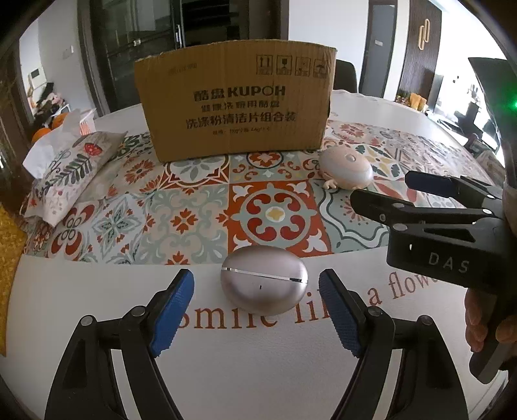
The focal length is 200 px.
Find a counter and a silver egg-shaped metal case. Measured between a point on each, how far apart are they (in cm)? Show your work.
Counter: at (258, 372), depth ≈ 11.0 cm
Silver egg-shaped metal case: at (263, 280), depth ≈ 12.6 cm
Offset in the image plane ≈ 6.8 cm
Depth offset = 12.6 − 11.0 = 1.6 cm
Straight-line distance = √(offset in the image plane² + depth offset²) = √(6.8² + 1.6²) = 7.0 cm
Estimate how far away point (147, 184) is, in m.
0.230
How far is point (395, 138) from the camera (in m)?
0.328
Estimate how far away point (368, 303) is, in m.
0.137
